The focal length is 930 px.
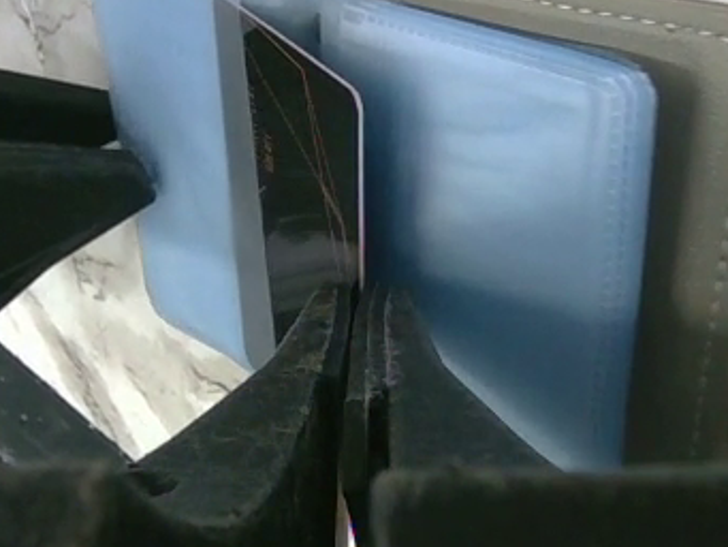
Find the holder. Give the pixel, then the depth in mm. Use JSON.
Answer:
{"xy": [519, 204], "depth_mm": 130}

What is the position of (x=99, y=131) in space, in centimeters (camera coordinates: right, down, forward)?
(-6.1, -3.3, 21.5)

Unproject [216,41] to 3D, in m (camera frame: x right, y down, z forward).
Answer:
(-0.028, -0.043, 0.171)

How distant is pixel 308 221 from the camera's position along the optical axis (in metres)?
0.16

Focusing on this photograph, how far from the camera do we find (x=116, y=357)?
11.61 inches

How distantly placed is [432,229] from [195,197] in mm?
72

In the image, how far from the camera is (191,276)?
214mm

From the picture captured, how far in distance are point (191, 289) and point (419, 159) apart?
91 mm

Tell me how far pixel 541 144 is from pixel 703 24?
2.6 centimetres

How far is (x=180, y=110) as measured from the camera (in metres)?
0.19

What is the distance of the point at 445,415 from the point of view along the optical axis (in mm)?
92

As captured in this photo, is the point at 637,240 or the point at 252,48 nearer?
the point at 637,240

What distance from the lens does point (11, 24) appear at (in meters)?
0.26

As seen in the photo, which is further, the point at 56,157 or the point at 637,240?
the point at 56,157

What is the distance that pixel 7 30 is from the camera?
0.855ft

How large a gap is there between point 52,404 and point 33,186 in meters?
0.19

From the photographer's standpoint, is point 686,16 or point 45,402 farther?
point 45,402

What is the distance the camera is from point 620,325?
12.7cm
